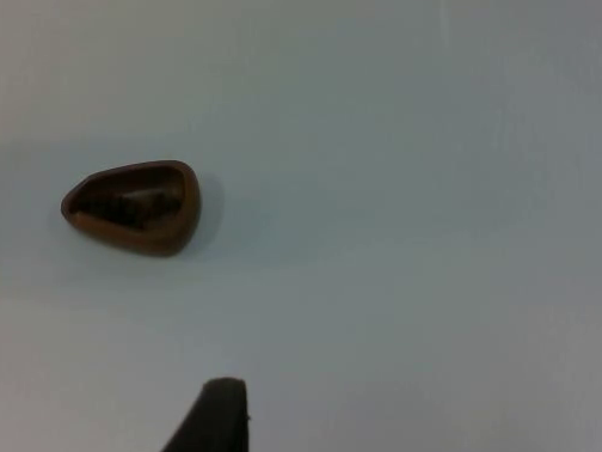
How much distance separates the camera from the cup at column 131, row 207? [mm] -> 504 millimeters
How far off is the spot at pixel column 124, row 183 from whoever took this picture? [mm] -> 507 millimeters
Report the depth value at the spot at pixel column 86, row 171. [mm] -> 542 millimeters
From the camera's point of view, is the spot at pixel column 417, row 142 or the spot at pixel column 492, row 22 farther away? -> The spot at pixel column 492, row 22
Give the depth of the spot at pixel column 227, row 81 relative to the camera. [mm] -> 608 millimeters
